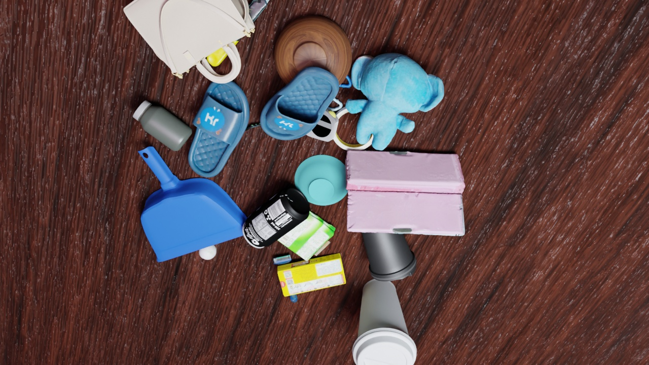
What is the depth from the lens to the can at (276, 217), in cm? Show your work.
Edge pixels: (246, 240), (305, 197)
Real size across the line of sight ≈ 15.8 cm
Apparent size = √((305 - 246)² + (240 - 197)²) = 73 px
Focal length ≈ 470 px
Depth = focal length · real size / apparent size = 470 · 15.8 / 73 = 101.7 cm
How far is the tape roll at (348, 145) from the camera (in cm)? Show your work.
Edge pixels: (345, 108), (345, 150)
Real size across the line of sight ≈ 8.5 cm
Apparent size = 150 - 108 = 42 px
Depth = focal length · real size / apparent size = 470 · 8.5 / 42 = 95.1 cm
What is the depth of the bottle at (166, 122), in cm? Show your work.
Edge pixels: (137, 107), (186, 141)
Real size across the line of sight ≈ 12.0 cm
Apparent size = √((186 - 137)² + (141 - 107)²) = 60 px
Depth = focal length · real size / apparent size = 470 · 12.0 / 60 = 94.0 cm
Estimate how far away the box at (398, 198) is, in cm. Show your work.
Edge pixels: (346, 187), (464, 187)
Real size across the line of sight ≈ 23.2 cm
Apparent size = 464 - 346 = 118 px
Depth = focal length · real size / apparent size = 470 · 23.2 / 118 = 92.4 cm
